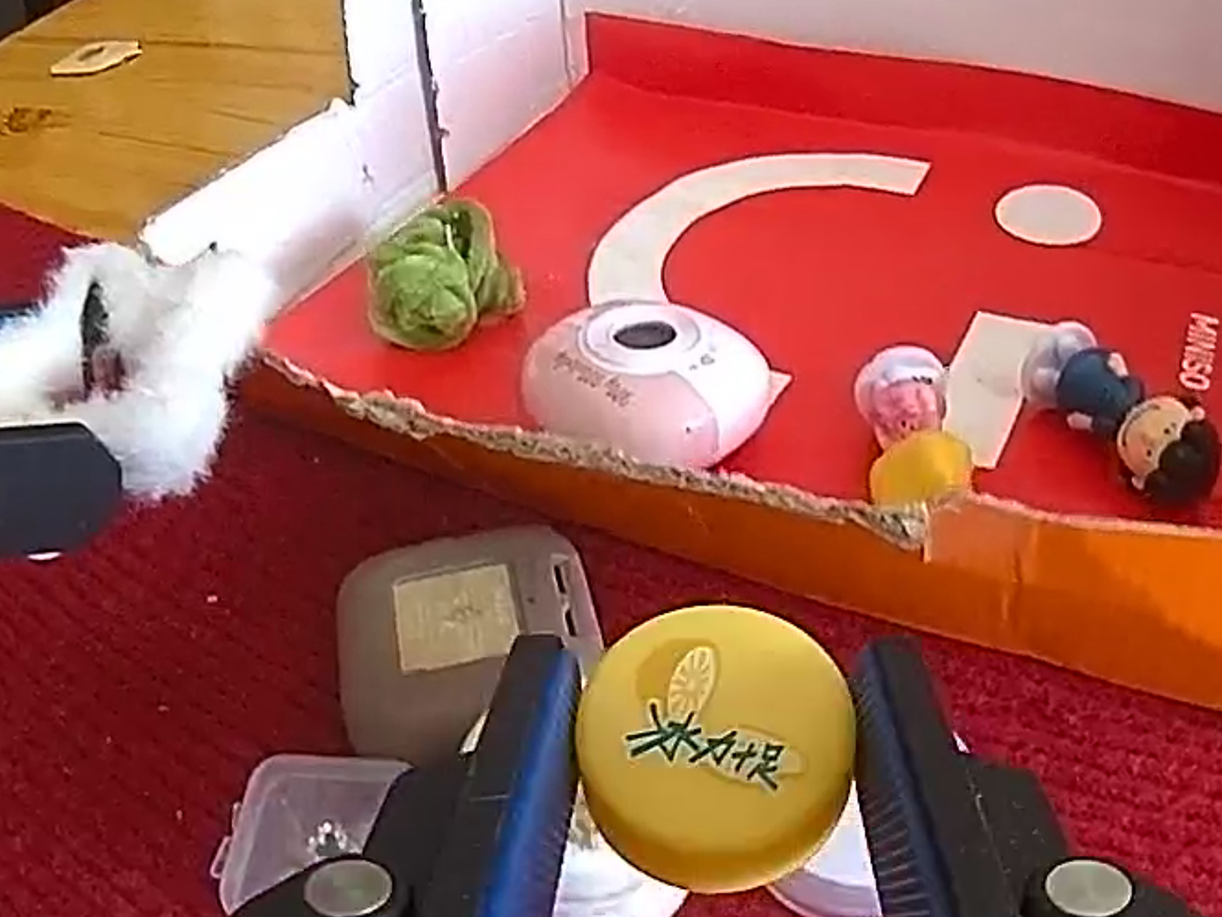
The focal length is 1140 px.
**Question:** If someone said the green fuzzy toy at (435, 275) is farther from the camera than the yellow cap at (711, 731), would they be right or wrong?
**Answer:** right

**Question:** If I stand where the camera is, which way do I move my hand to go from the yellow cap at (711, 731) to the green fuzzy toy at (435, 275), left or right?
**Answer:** left

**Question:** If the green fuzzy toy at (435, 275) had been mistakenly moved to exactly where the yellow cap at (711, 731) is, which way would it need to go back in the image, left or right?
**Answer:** left

